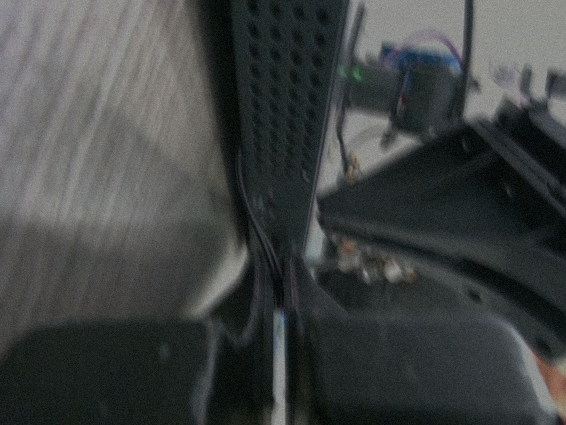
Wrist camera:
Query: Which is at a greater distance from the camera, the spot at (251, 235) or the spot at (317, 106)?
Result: The spot at (251, 235)
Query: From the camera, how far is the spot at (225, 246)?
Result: Approx. 0.147m
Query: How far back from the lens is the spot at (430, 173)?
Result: Approx. 0.166m
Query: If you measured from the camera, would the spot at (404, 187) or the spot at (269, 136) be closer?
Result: The spot at (269, 136)
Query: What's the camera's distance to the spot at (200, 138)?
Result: Approx. 0.099m
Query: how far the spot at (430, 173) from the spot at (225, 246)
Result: Approx. 0.102m
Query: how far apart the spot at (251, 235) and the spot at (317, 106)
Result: Approx. 0.084m
